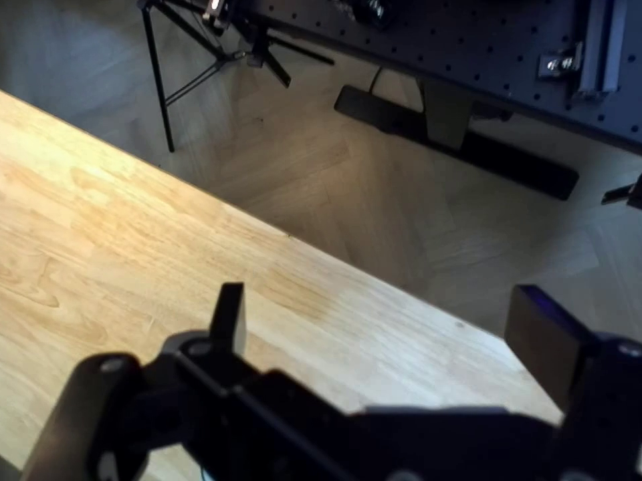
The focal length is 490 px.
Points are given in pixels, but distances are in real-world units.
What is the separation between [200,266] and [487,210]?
2.739 ft

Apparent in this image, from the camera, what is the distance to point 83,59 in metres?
1.56

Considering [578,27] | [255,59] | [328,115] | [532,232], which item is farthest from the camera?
[328,115]

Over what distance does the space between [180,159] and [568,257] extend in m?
1.07

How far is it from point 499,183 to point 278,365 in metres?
0.85

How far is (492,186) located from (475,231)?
118mm

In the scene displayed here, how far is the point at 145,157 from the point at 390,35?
114.0 cm

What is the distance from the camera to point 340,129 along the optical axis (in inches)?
52.86

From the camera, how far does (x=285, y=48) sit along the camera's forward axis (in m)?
1.38

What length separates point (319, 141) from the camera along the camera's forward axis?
1.35 m

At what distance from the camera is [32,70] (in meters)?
1.61

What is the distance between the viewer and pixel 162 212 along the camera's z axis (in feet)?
2.18

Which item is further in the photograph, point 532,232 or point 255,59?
point 532,232

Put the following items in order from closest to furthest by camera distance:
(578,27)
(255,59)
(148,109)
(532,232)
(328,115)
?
(578,27), (255,59), (532,232), (328,115), (148,109)

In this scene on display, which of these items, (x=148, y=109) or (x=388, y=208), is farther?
(x=148, y=109)

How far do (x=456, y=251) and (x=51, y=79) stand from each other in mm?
1406

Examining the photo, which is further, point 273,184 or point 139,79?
point 139,79

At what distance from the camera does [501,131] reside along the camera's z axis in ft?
4.08

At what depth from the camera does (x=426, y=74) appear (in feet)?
1.78

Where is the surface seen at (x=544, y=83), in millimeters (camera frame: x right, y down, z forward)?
(222, -157, 508)

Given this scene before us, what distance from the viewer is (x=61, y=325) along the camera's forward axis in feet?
2.30

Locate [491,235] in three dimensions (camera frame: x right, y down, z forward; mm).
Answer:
(420, -12, 1245)

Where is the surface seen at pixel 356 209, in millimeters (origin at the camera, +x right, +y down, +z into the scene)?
(93, -83, 1325)
